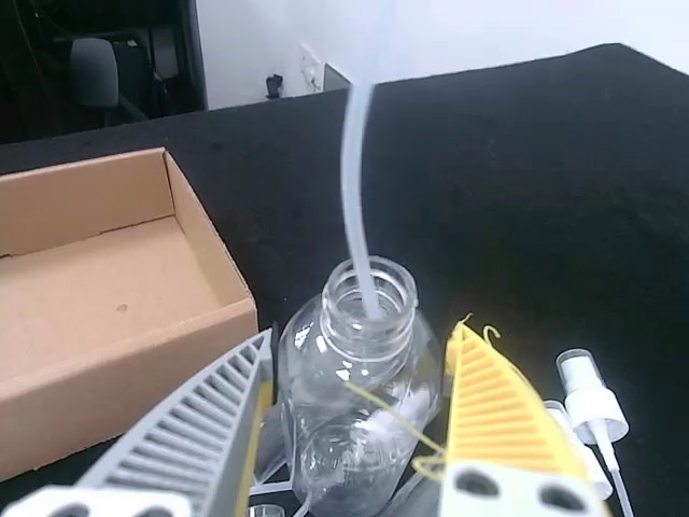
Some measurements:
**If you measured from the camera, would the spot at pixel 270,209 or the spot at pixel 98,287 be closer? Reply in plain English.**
The spot at pixel 98,287 is in front.

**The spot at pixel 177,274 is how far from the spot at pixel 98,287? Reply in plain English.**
Best guess: 4.5 centimetres.

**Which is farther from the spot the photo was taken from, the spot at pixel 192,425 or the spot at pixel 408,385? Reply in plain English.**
The spot at pixel 408,385.

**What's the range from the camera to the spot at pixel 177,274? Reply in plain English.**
Roughly 30.4 centimetres.

